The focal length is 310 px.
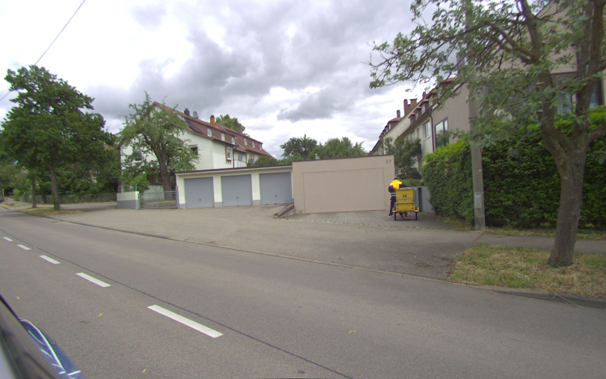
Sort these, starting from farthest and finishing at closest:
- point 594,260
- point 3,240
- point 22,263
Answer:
point 3,240 → point 22,263 → point 594,260

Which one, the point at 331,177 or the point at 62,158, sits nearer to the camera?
the point at 331,177

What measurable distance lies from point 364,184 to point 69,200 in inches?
1621

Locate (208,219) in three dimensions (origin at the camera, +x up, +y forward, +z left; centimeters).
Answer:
(-148, 1525, 434)

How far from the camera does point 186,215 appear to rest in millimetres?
18406

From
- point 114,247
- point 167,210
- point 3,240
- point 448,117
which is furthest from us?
point 167,210

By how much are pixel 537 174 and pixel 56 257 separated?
12709mm

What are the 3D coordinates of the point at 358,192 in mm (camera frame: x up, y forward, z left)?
(-237, 18591, -3569)

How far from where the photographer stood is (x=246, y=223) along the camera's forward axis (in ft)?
43.6

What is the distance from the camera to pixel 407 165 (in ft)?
87.2

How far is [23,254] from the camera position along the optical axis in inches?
335

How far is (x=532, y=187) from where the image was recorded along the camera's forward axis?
8243 mm

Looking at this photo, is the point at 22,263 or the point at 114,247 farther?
the point at 114,247

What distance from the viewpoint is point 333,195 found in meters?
18.8

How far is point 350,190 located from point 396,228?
8555 millimetres

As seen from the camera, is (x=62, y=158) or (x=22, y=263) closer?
(x=22, y=263)

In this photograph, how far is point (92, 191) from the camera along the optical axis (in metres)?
41.8

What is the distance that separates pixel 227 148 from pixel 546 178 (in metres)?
33.4

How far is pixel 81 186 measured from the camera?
41560 mm

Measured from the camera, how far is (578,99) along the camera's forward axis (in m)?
4.36

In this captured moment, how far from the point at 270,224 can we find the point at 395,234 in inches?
206

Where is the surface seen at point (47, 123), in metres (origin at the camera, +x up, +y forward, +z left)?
(4.25, 21.29, 16.97)

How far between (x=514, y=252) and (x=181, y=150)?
29.8m
